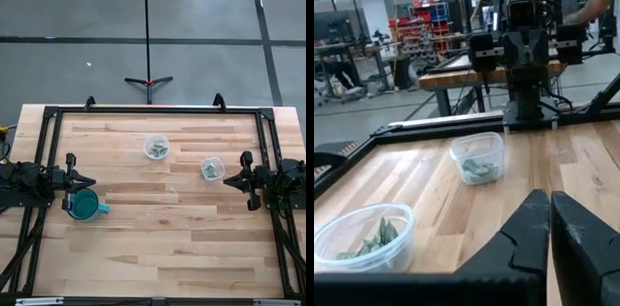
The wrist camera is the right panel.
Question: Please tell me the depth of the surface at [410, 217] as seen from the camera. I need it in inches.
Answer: 15.1 inches

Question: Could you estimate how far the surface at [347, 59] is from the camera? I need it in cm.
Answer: 498.3 centimetres

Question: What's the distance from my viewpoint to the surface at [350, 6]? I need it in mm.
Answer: 4909 millimetres

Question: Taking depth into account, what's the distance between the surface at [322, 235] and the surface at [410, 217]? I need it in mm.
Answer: 95 millimetres

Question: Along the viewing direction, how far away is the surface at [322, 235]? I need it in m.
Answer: 0.389 metres

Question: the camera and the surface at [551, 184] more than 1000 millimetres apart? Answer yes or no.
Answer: No

